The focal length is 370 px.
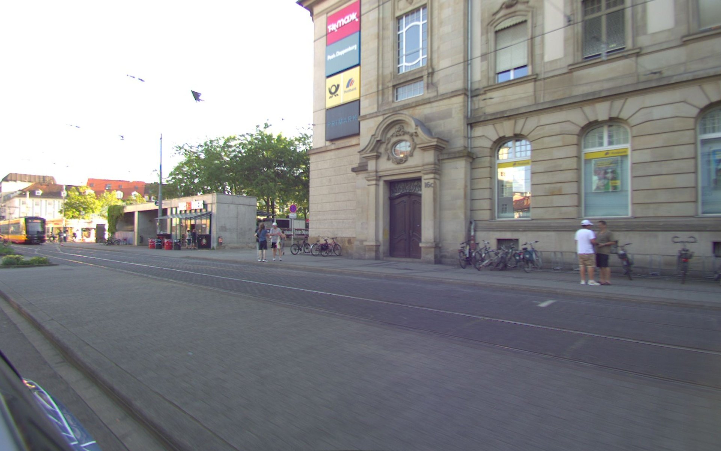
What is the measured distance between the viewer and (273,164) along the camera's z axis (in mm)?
43094

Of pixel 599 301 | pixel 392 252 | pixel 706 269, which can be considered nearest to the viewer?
pixel 599 301

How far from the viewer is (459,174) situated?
54.8ft

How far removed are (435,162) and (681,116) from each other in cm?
851

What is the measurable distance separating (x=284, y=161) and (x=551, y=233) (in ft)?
96.4

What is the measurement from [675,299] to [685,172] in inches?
274

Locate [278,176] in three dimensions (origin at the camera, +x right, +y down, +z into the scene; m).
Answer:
(-9.01, -5.47, 44.21)

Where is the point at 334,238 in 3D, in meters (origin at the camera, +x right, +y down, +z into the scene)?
(-1.31, 0.88, 23.89)

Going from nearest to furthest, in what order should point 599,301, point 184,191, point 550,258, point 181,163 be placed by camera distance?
point 599,301 → point 550,258 → point 184,191 → point 181,163

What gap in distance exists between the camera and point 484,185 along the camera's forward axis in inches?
652

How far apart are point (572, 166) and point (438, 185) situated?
5353 mm

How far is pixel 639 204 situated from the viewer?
42.5 ft

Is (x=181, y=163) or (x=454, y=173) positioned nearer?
(x=454, y=173)

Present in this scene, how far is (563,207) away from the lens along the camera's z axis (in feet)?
47.6

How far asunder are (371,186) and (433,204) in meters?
3.70

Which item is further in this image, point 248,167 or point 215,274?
point 248,167

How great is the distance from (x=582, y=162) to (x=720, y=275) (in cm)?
542

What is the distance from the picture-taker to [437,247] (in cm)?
1674

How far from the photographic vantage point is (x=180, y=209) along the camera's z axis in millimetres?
36046

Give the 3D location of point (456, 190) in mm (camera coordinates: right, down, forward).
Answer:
(4557, -1450, 16781)

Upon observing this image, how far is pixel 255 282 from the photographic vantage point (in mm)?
10973

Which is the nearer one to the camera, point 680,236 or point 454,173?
point 680,236

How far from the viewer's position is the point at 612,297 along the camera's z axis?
810cm
